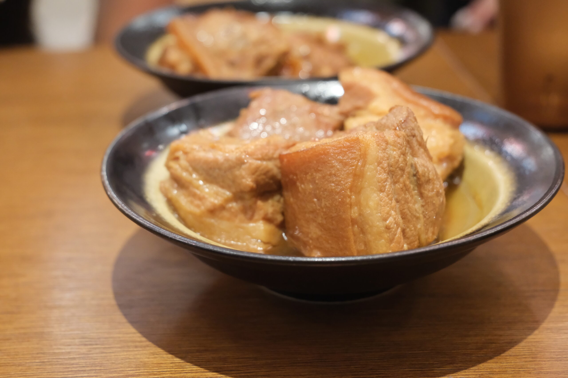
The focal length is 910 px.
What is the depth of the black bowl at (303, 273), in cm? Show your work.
Endpoints: (103, 188), (559, 188)
Actual span ≈ 19.0 cm
Span in pixels = 559 − 103 = 456 px
Distance = focal length × actual span ÷ span in pixels = 910 × 19.0 ÷ 456 = 37.9 cm
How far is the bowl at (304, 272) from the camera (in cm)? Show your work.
Endpoints: (101, 180), (562, 180)
Actual span ≈ 19.2 cm
Span in pixels = 562 − 101 = 461 px
Distance = focal length × actual span ÷ span in pixels = 910 × 19.2 ÷ 461 = 37.9 cm
